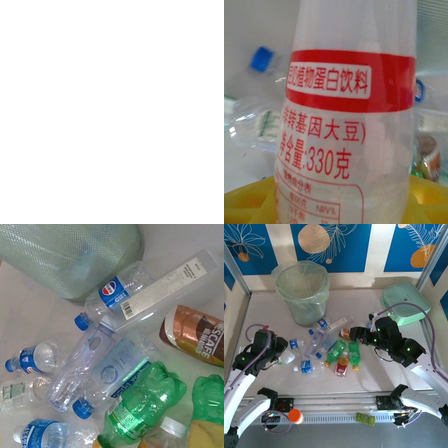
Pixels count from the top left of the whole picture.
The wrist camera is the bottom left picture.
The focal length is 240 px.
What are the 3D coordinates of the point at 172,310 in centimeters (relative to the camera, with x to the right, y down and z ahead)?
(8.0, -3.3, 32.9)

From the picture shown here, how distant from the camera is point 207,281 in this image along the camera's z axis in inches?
13.41

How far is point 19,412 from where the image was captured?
0.49 metres

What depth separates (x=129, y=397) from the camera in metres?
0.32

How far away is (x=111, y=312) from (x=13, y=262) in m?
0.17

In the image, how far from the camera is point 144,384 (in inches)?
12.50

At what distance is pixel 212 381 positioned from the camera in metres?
0.28

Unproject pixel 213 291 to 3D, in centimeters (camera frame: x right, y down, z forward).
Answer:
(14.6, -6.4, 36.4)

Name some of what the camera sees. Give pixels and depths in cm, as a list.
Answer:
- brown bottle [217, 343]: 29.5 cm

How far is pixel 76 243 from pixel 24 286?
1.154 feet

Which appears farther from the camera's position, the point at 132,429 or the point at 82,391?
the point at 82,391

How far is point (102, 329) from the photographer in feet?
1.34

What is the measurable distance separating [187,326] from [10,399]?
33.4cm

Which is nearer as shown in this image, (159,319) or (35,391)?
(159,319)

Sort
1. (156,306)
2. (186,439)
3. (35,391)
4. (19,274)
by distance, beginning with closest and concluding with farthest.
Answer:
(186,439), (156,306), (35,391), (19,274)

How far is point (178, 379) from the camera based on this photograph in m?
0.32

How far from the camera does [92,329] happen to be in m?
0.41

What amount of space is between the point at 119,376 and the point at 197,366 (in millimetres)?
111
